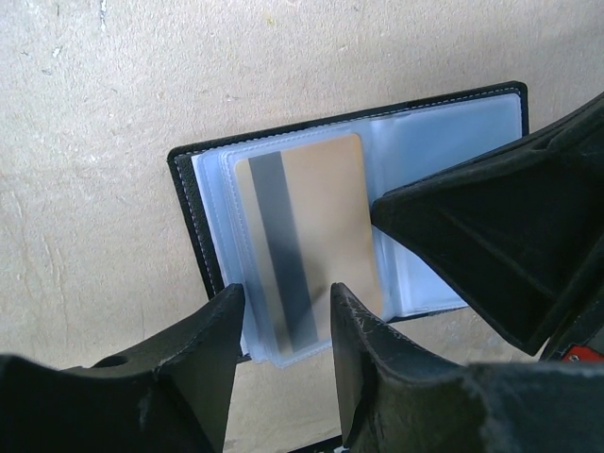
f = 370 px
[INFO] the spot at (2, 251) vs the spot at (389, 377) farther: the spot at (2, 251)
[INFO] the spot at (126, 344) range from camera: 17.0 cm
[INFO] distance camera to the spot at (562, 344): 9.7 cm
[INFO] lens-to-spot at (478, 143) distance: 15.8 cm
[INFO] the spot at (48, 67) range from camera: 13.6 cm
